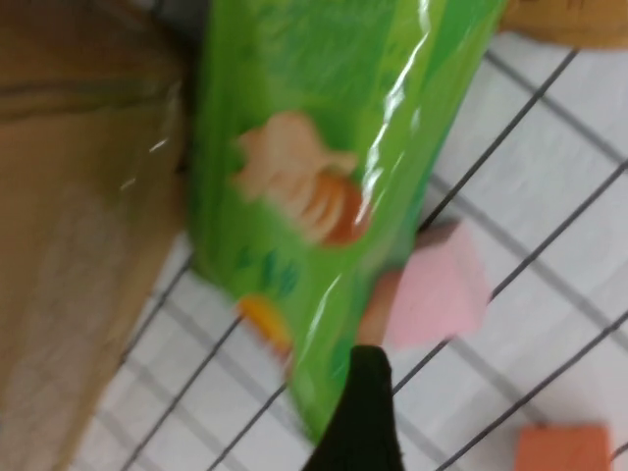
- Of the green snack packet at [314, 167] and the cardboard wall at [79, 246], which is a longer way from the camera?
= cardboard wall
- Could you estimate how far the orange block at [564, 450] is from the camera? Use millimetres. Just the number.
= 225
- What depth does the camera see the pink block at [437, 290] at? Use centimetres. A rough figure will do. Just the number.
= 21
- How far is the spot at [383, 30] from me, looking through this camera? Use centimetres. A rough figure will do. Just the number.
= 16
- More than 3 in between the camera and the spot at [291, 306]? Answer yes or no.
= Yes.
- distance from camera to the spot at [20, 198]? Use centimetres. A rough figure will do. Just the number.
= 18
